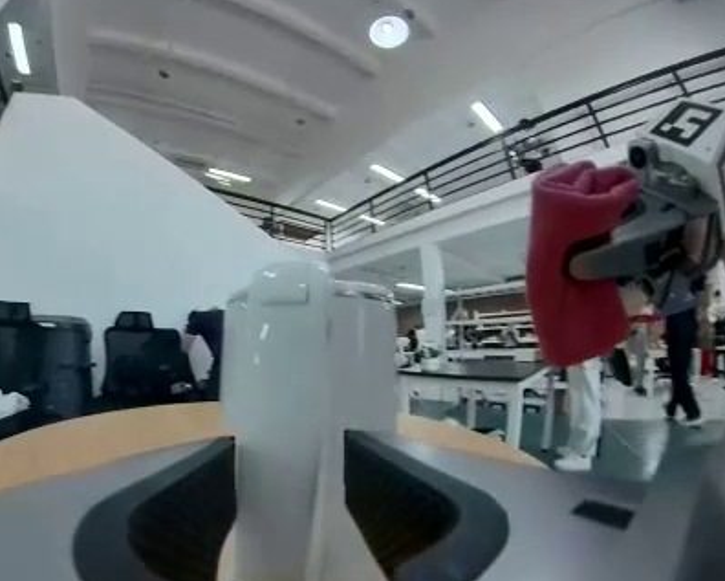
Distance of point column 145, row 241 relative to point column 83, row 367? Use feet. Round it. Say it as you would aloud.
five feet
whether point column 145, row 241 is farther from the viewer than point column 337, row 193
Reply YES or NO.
NO
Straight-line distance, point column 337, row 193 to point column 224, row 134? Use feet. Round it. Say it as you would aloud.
thirteen feet
